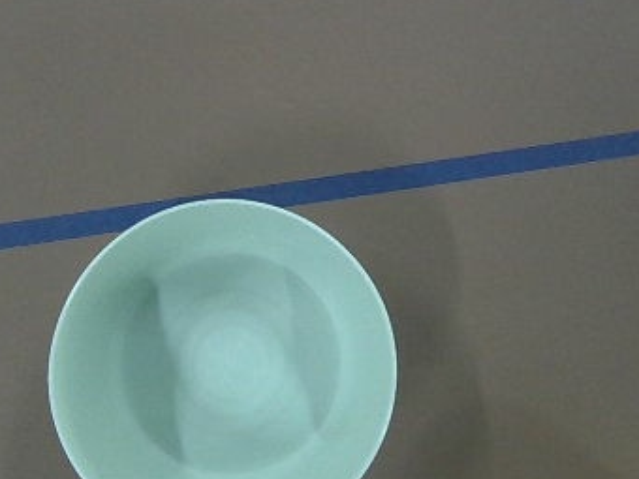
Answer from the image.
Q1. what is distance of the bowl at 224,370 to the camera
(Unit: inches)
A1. 13.4 inches

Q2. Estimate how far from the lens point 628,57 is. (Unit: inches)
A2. 14.1 inches

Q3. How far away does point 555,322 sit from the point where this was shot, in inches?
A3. 13.8 inches

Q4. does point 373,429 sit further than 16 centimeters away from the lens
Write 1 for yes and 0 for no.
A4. 1

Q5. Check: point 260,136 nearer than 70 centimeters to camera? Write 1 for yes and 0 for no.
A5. 1

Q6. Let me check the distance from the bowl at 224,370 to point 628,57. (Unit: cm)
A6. 20.9 centimeters

